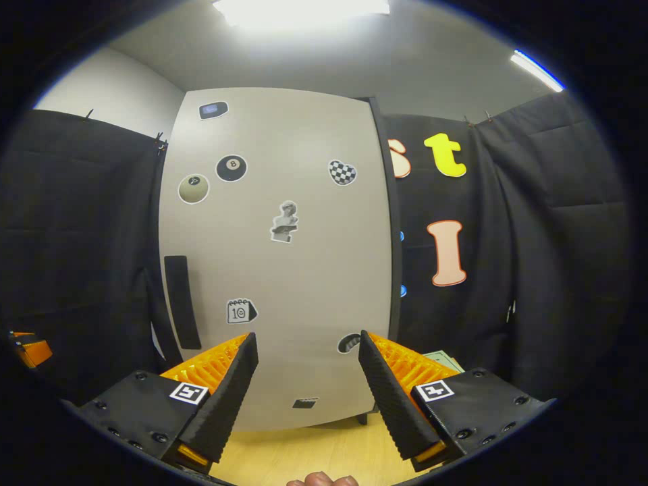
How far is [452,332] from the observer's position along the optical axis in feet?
2.55

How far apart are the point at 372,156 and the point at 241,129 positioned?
0.24 meters

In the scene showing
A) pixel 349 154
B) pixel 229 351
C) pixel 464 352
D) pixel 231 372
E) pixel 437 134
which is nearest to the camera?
pixel 231 372

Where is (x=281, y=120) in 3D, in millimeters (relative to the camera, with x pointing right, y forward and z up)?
(-69, 314, 241)

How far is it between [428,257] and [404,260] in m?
0.11

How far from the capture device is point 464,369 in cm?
71.2

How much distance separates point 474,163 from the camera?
0.86m

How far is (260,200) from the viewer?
0.30 metres

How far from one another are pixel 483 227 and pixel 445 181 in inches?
11.83

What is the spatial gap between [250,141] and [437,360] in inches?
34.57

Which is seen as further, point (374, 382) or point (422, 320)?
point (422, 320)

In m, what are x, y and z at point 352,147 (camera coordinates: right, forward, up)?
(0.054, 0.356, 0.196)

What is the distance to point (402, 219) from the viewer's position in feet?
2.81

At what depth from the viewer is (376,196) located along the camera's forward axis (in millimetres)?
368

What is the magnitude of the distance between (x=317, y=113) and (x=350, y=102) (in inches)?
3.65

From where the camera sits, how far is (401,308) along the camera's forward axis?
81.1cm

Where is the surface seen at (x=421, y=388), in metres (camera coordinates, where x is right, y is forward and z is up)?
(0.043, 0.065, -0.068)

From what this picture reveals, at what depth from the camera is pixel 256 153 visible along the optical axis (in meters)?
0.30

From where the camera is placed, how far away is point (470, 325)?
29.78 inches

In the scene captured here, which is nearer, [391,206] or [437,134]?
[391,206]

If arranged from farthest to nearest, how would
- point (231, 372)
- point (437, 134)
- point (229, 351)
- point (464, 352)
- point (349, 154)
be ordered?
point (437, 134), point (464, 352), point (349, 154), point (229, 351), point (231, 372)

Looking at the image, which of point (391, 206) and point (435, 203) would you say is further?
point (435, 203)

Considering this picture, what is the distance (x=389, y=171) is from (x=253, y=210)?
260mm
